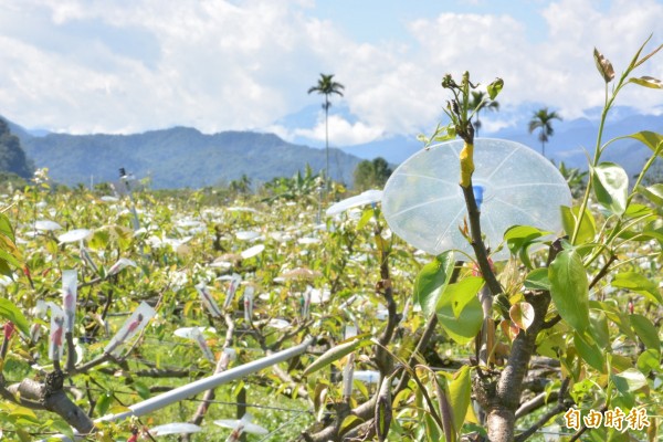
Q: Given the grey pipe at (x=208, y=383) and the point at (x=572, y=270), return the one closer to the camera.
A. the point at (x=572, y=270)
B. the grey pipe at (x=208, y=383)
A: A.
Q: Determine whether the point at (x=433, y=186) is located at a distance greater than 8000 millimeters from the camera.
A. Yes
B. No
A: B.
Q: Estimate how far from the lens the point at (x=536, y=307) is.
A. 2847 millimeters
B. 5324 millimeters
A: A.
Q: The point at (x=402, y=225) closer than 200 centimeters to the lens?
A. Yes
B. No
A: B.
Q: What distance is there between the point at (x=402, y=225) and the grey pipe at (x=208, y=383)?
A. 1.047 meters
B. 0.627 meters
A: A.
